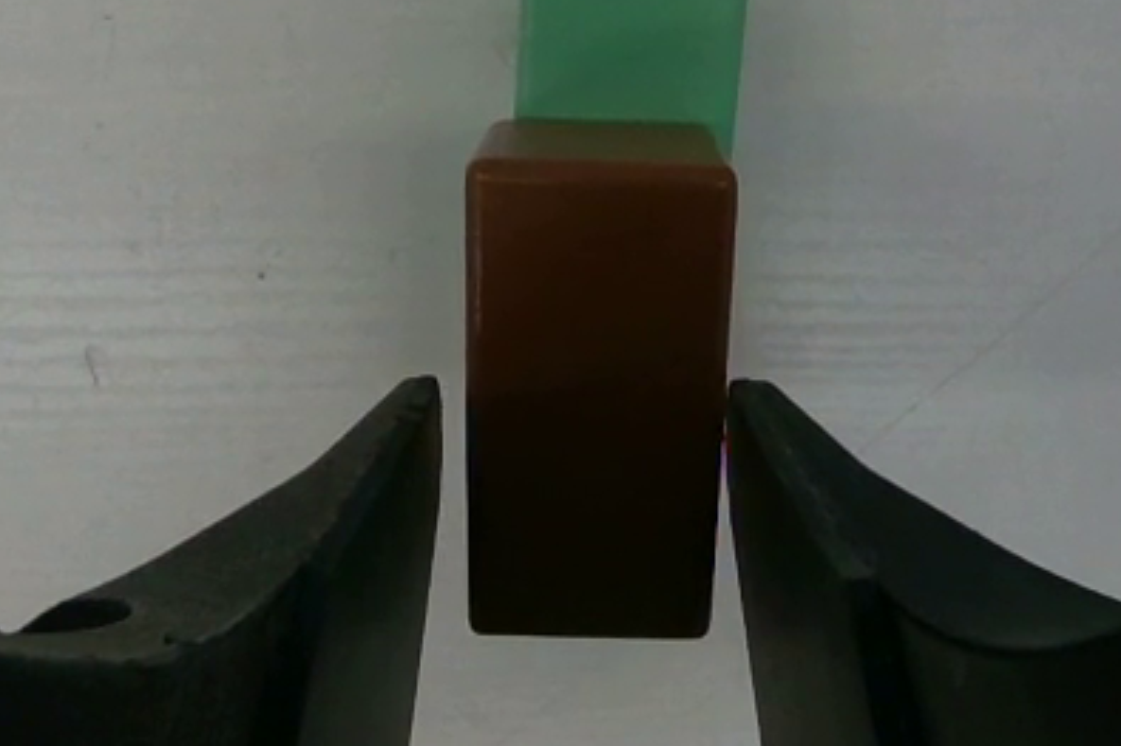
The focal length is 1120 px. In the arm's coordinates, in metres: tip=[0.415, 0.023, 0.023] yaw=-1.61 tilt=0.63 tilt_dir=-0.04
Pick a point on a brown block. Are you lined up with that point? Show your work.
Brown block: pixel (600, 398)
Where the gripper would land if lowered straight down: (591, 378)
Error right in the image ~ 0.001 m
Error up in the image ~ 0.005 m
Image right, in the arm's axes = (cos(yaw), sin(yaw)) = (cos(-1.61), sin(-1.61)) = (-0.039, -0.999)
Image up, in the arm's axes = (-sin(yaw), cos(yaw)) = (0.999, -0.039)
Move = error right * image right + error up * image up = 0.001 * (-0.039, -0.999) + 0.005 * (0.999, -0.039) = (0.005, -0.001) m
New position = tip + move = (0.415, 0.023) + (0.005, -0.001) = (0.420, 0.022) m
Distance to move = sqrt(0.005**2 + (-0.001)**2) = 0.005 m
Lined up (within 0.02 m)? 0.005 < 0.02, so yes
